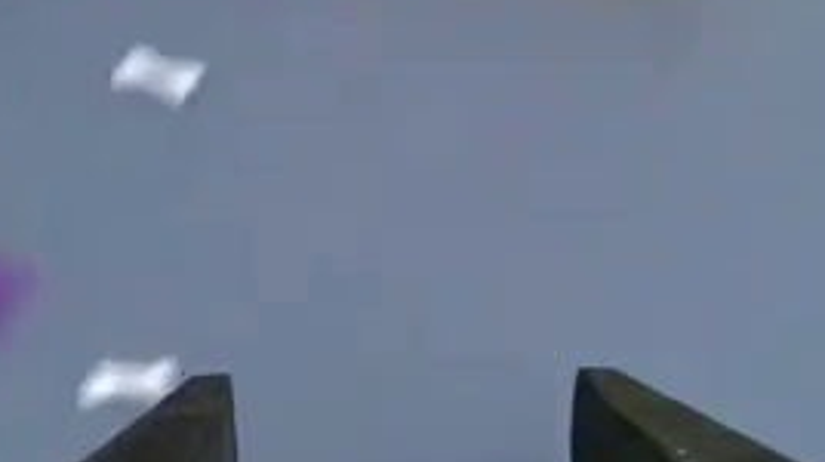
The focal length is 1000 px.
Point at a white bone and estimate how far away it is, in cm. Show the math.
Location: (155, 75)
Opposite edges: (118, 63), (194, 86)
Size in pixels = sqrt((194 - 118)^2 + (86 - 63)^2) = 79 px
Real size ≈ 2.7 cm
Distance from the camera = focal length * real size / size in pixels = 1000 * 2.7 / 79 = 34.2 cm
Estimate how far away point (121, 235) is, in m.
0.322
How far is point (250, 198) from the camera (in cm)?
33.0
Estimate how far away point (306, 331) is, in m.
0.324
